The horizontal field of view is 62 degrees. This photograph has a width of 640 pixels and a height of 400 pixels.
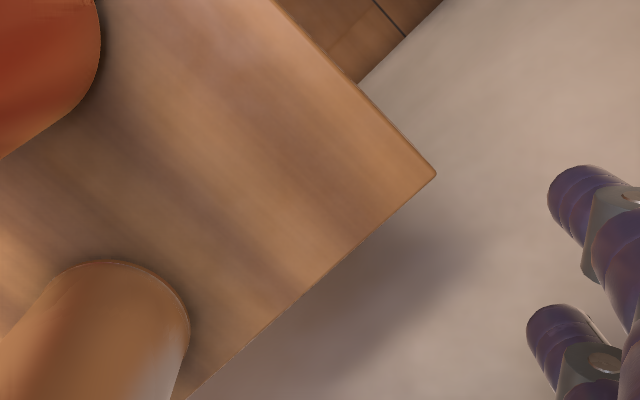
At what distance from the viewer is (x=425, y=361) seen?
277 mm

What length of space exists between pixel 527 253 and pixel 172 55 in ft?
0.649

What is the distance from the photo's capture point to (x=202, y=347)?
247 millimetres

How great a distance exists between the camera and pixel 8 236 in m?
0.225

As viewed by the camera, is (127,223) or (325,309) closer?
(127,223)

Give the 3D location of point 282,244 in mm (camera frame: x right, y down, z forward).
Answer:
(-16, 19, 231)

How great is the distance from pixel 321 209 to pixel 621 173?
15.6 cm

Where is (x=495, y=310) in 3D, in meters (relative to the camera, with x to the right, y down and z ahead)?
(0.087, 0.055, 0.265)

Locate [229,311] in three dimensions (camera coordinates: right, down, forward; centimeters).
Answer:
(-4.1, 5.0, 24.1)

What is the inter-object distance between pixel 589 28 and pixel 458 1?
461mm

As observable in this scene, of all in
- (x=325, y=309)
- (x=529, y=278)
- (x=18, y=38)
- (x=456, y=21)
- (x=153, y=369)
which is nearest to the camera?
(x=18, y=38)

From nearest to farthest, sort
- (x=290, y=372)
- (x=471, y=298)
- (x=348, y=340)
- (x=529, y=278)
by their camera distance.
1. (x=529, y=278)
2. (x=471, y=298)
3. (x=348, y=340)
4. (x=290, y=372)

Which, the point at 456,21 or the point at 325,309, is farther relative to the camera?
the point at 456,21

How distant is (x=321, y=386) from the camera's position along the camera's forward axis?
0.336m

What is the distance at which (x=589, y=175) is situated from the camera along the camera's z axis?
0.459ft

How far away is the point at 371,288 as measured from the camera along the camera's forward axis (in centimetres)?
37.8

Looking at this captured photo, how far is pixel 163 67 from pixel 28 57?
65 millimetres

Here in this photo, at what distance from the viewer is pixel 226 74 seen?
0.677 feet

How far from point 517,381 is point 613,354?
0.092 meters

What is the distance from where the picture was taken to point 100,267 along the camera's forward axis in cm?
22.3

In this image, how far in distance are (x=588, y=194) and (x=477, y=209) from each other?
0.218 metres

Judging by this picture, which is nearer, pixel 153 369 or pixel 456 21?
pixel 153 369

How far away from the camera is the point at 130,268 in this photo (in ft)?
0.744
